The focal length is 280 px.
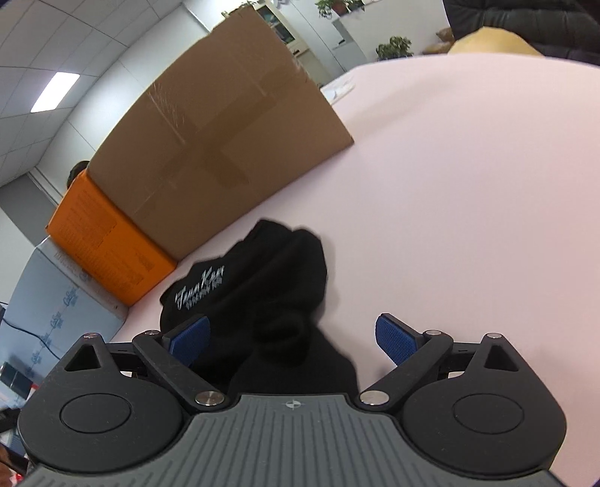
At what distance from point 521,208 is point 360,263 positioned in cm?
15.2

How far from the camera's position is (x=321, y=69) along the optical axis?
324.3cm

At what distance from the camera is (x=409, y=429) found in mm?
44

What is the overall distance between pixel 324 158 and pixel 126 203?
1.276 feet

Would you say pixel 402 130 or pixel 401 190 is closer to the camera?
pixel 401 190

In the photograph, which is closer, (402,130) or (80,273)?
(402,130)

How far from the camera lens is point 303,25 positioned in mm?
2879

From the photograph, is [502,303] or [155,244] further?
[155,244]

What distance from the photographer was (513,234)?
0.516 ft

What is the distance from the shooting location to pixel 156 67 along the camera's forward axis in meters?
2.795

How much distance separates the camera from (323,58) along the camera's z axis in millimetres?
3166

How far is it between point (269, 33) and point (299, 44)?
11.867 ft

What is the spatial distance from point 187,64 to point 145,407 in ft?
1.499

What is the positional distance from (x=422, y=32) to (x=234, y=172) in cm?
324.9

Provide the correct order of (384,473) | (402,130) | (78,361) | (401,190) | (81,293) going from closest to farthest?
(384,473) < (78,361) < (401,190) < (402,130) < (81,293)

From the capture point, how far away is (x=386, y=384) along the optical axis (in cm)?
6.2

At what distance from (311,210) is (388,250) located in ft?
0.495

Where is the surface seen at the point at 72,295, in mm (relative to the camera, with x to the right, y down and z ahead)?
(-501, 101, 485)

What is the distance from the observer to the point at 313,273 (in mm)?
250

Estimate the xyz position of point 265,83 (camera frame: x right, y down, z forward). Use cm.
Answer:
(-4.0, -26.0, 37.4)

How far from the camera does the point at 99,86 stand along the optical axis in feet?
8.586

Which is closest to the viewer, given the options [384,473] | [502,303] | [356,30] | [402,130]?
[384,473]

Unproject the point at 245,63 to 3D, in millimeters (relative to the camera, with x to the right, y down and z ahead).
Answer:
(-70, -288, 352)
